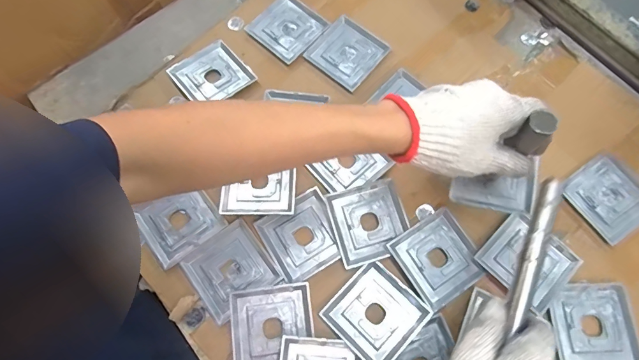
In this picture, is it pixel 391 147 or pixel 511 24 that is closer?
pixel 391 147

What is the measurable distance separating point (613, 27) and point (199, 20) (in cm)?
57.6

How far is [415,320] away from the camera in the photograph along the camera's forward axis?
42.4 cm

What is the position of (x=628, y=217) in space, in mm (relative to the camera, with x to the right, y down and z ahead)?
(368, 45, 458)

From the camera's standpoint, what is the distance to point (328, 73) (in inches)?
21.03

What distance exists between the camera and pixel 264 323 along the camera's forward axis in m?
0.44

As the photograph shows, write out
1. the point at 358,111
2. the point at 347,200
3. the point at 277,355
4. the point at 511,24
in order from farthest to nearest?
1. the point at 511,24
2. the point at 347,200
3. the point at 277,355
4. the point at 358,111

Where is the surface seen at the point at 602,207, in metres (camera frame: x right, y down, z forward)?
(0.341, 0.033, 0.464)

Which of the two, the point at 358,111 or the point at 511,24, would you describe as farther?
the point at 511,24

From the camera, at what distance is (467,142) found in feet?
1.09

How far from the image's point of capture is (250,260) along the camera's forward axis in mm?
460

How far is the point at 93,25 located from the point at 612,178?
800 mm

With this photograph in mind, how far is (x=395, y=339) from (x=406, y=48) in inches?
14.90

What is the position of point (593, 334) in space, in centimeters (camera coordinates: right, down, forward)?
(30.0, 16.9, 42.2)

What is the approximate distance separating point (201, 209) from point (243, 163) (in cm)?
20.8

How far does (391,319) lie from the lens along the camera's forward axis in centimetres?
42.5

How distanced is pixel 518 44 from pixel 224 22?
1.380 feet

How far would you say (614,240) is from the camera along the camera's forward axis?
451mm

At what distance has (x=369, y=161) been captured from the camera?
491 millimetres

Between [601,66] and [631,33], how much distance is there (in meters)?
0.05

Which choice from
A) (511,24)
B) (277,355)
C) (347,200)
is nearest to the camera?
(277,355)

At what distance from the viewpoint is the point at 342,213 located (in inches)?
18.07
